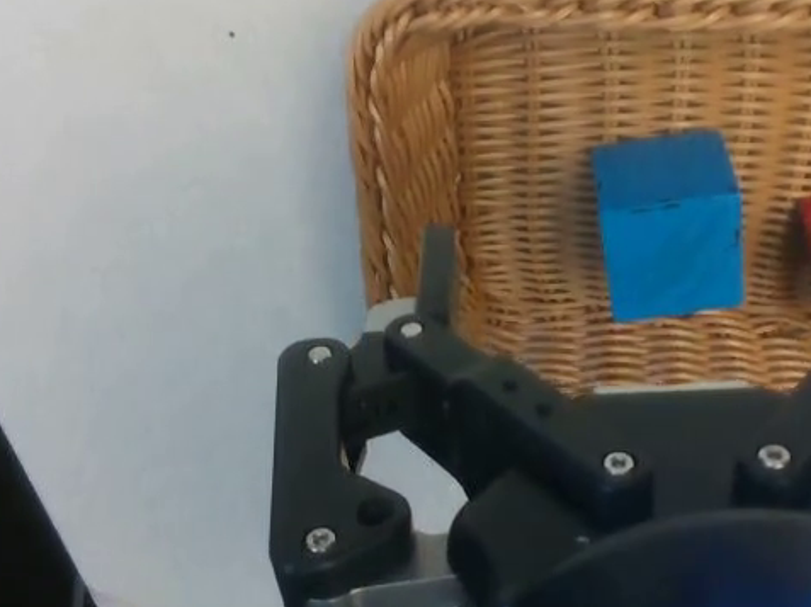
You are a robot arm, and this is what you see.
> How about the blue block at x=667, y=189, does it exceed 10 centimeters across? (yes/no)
No.
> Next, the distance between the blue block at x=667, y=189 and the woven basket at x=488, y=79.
~8.1 centimeters
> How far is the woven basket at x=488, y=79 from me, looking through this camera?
Estimated at 39.0 centimeters.
